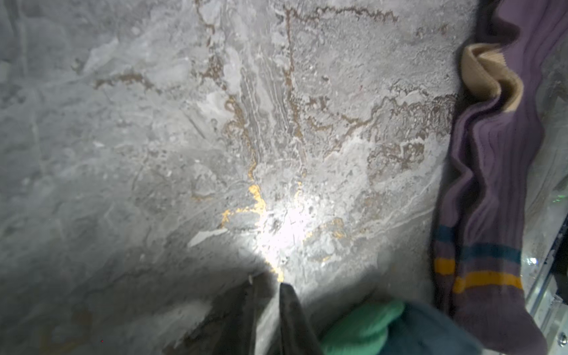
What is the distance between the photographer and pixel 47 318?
0.223ft

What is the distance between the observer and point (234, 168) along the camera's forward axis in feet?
0.307

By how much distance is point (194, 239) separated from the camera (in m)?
0.087

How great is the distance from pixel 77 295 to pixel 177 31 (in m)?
0.094

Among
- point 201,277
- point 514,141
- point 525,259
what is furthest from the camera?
point 525,259

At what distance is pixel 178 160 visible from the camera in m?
0.083

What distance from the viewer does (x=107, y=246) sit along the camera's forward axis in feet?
0.243

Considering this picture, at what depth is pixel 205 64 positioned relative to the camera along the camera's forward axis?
8.6cm

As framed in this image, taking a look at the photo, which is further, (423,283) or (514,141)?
(514,141)

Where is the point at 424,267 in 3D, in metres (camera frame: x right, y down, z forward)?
(0.091, 0.055, 0.155)

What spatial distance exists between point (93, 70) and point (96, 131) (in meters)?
0.019

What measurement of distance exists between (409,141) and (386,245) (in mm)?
60

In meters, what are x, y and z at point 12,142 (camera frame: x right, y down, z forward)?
(-0.082, -0.010, 0.062)

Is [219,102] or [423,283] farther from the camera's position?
[423,283]

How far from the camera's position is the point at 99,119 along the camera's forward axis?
0.235ft

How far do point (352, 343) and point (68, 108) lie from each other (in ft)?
0.467

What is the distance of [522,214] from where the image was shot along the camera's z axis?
19.7 centimetres
